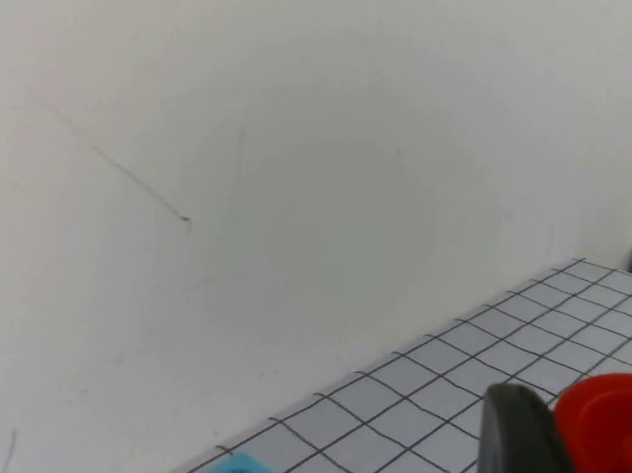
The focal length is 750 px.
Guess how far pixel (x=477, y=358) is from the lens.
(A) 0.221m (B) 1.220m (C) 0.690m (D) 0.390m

(C) 0.690m

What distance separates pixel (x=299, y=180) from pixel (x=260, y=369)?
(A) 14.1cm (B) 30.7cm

(A) 14.1cm

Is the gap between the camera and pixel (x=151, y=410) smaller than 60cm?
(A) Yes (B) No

(A) Yes

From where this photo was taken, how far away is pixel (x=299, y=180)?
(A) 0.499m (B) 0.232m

(A) 0.499m

